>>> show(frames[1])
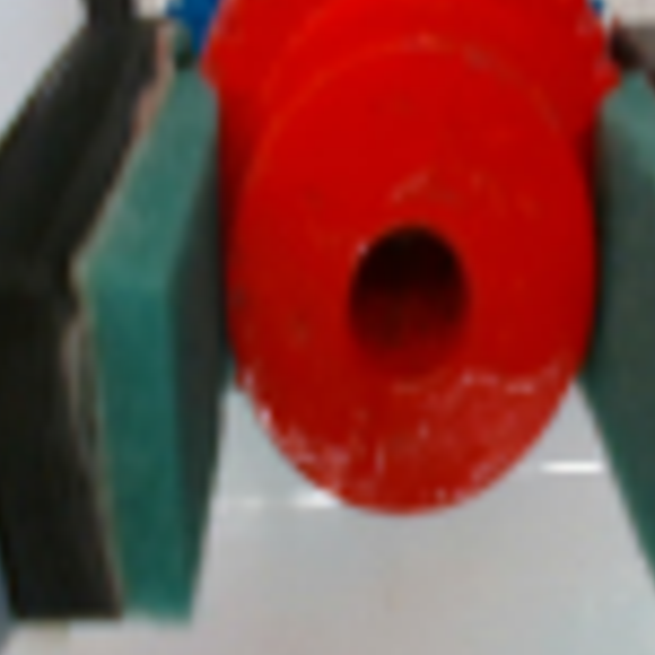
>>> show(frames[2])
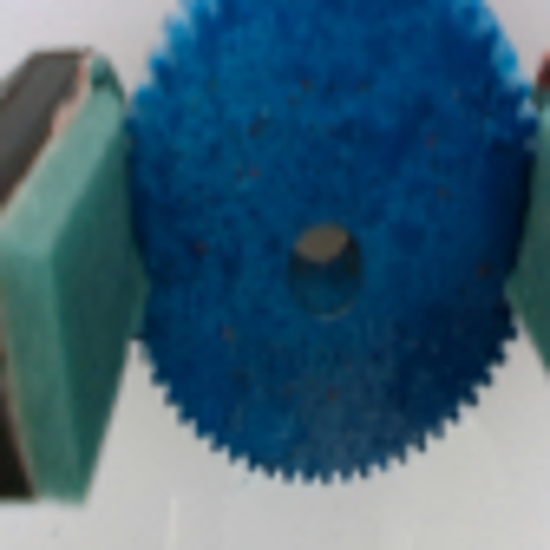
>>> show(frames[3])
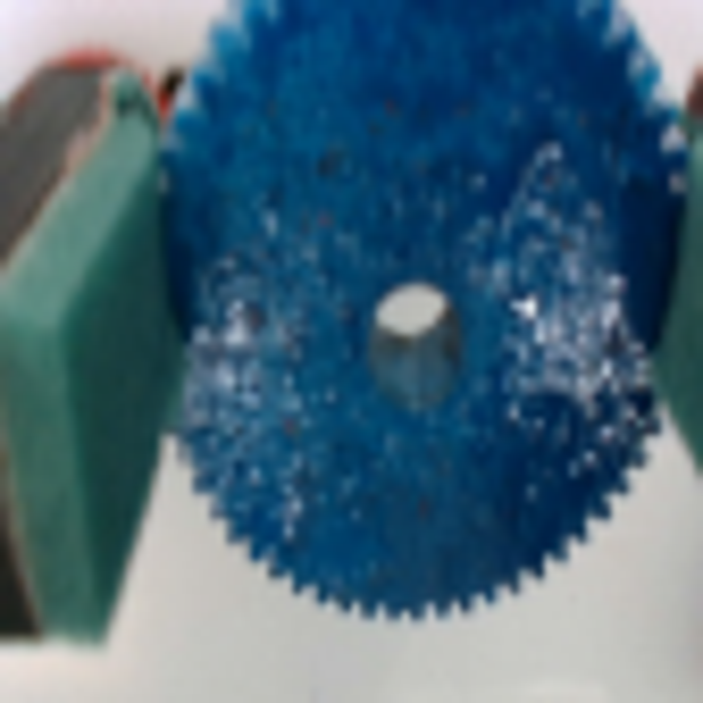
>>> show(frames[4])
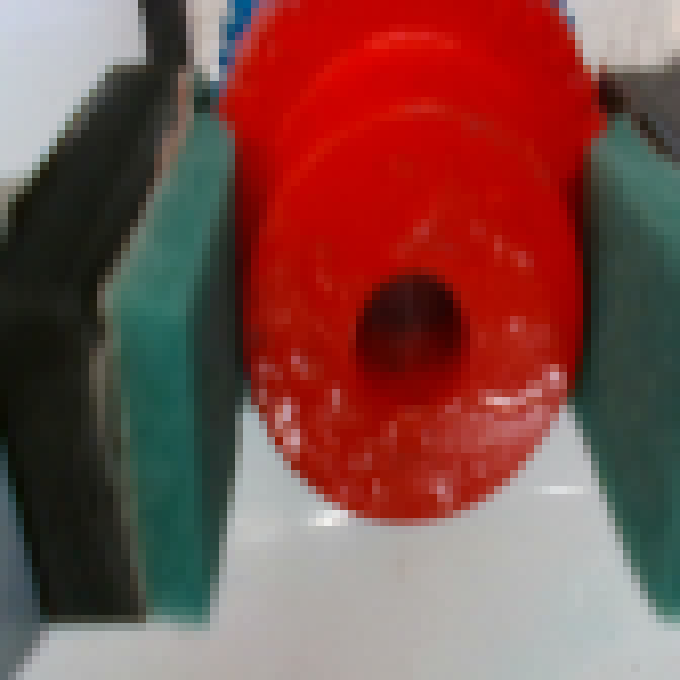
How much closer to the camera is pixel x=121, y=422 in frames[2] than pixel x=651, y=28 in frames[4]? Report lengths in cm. 4.7 cm.
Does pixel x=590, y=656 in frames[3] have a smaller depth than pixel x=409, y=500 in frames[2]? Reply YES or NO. YES.
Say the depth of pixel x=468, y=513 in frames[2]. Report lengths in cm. ~31.8 cm.
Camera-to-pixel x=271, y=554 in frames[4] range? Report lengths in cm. ~40.2 cm.
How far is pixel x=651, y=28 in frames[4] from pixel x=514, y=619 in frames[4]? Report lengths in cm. ~41.3 cm.
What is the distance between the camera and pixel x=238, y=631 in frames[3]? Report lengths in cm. ~18.8 cm.
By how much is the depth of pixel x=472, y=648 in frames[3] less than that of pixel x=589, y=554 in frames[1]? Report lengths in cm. 19.8 cm.
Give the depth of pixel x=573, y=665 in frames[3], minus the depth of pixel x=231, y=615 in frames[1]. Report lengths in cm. -19.5 cm.
